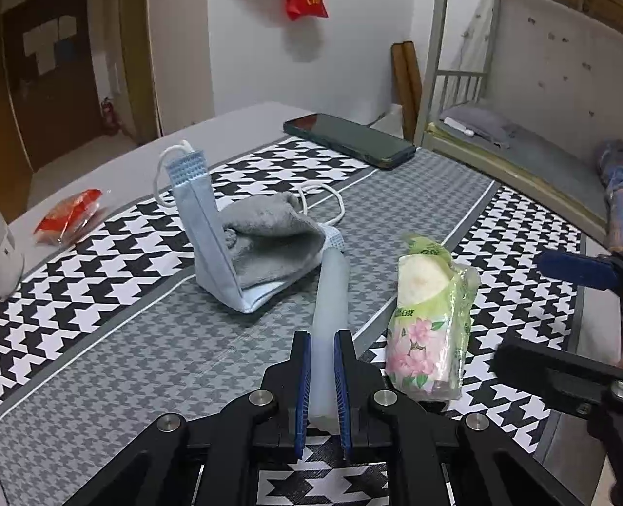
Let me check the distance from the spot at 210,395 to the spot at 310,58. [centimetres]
161.1 centimetres
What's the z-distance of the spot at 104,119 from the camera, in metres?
2.570 metres
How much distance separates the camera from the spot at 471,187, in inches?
11.5 inches
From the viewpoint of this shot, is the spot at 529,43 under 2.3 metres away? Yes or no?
yes
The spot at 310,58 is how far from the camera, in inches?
52.2 inches
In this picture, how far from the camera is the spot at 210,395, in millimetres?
134 millimetres
